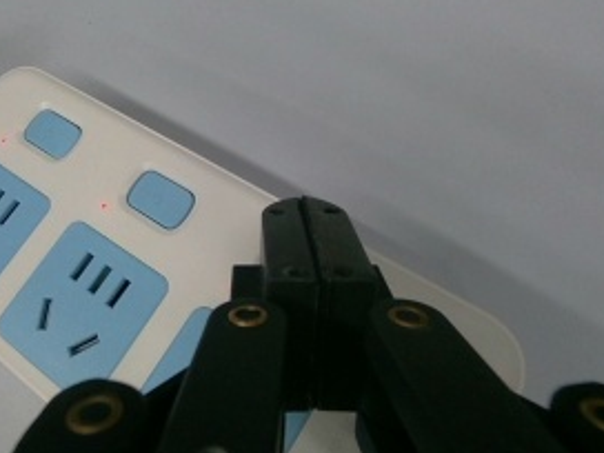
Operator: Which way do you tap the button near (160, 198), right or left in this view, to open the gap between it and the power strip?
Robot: Right.
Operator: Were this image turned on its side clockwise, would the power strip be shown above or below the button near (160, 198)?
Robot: Above.
